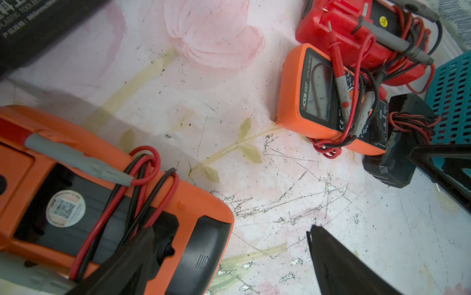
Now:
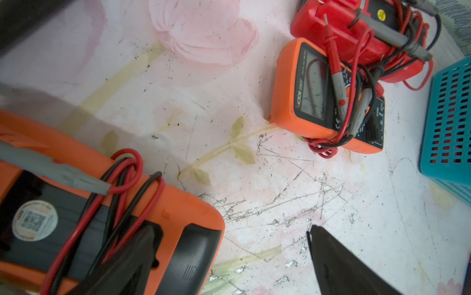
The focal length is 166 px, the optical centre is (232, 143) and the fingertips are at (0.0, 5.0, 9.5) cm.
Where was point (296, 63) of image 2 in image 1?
[301, 67]
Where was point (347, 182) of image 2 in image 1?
[351, 182]
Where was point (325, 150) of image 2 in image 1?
[329, 151]
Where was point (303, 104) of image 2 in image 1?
[308, 106]
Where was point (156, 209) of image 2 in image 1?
[173, 201]
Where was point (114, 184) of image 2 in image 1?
[135, 178]
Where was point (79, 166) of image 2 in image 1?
[105, 160]
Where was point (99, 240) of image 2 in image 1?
[122, 228]
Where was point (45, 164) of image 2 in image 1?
[77, 157]
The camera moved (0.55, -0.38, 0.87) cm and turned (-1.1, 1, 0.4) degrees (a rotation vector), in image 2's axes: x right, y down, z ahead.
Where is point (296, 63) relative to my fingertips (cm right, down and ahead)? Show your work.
Same point in image 1: (301, 67)
Lens distortion: small
Without the rotation = (301, 67) rotated by (1.1, -1, -0.4) degrees = (298, 63)
Parallax in x = 298 - 296 = 2 px, too small to triangulate
Depth ≈ 15.0 cm
Right of the camera ≈ 5.8 cm
Down from the camera ≈ -6.8 cm
From the fingertips = (right, down, depth) - fingertips = (5.8, -6.8, 15.0) - (0.0, 5.0, 9.5) = (5.8, -11.8, 5.5) cm
Between the fingers? no
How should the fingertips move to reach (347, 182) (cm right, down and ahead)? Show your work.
Same point in image 1: (351, 182)
Lens distortion: small
Without the rotation = (351, 182) rotated by (1.1, -1, -0.4) degrees = (346, 177)
Parallax in y = 177 - 182 = -5 px, too small to triangulate
Depth ≈ 23.2 cm
Right of the camera ≈ 16.2 cm
Down from the camera ≈ 5.1 cm
From the fingertips = (right, down, depth) - fingertips = (16.2, 5.1, 23.2) - (0.0, 5.0, 9.5) = (16.2, 0.1, 13.7) cm
Between the fingers? no
